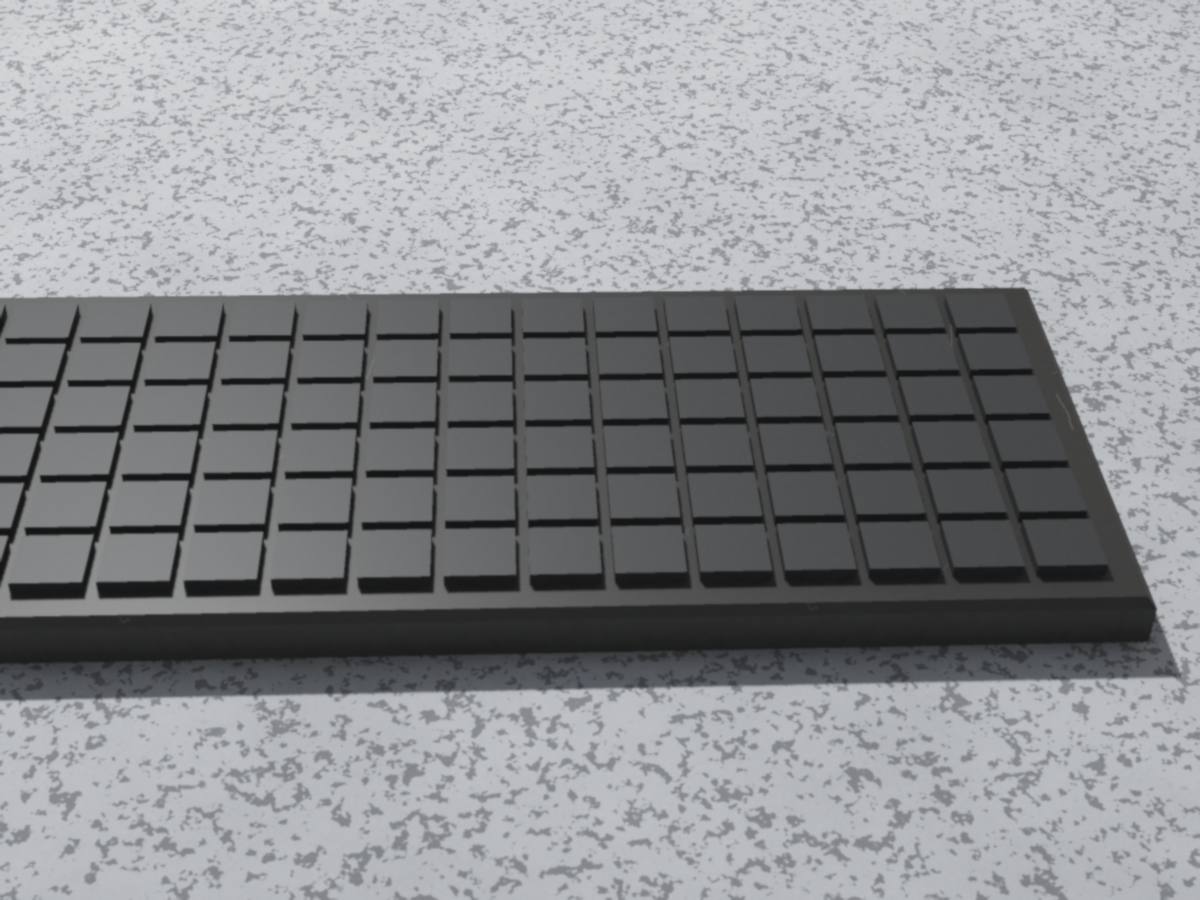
What distance is the spot at pixel (205, 495) from the camera at? Roughly is fine. Answer: ~447 millimetres.
Work out how far the keyboard near (547, 476) is from the camera's viewpoint. Roughly is fine. Answer: ~455 millimetres.
i need the depth for the spot at pixel (667, 429)
Roughly is fine. Answer: ~470 millimetres.
Estimate, in the real 3D scene, the distance from the spot at pixel (1036, 633) to the keyboard near (547, 476). Roughly is fine. Answer: ~118 millimetres.
